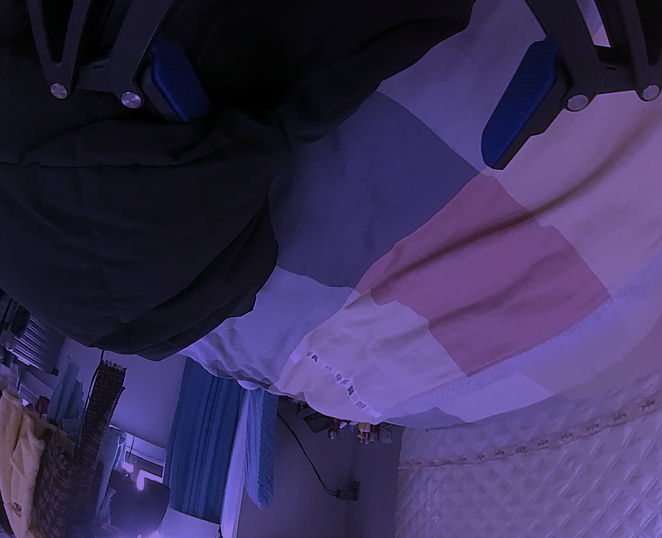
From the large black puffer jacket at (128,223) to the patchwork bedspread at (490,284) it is 26.4 cm.
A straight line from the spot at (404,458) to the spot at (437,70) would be 92.8 cm long.
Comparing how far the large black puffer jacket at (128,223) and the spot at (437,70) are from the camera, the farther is the spot at (437,70).
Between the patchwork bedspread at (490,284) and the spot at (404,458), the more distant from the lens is the spot at (404,458).
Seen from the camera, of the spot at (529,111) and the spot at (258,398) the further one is the spot at (258,398).
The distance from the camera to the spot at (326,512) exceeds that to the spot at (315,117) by 82.4 cm.
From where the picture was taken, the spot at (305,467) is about 100.9 cm away.
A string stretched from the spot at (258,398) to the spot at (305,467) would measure 42.4 cm.
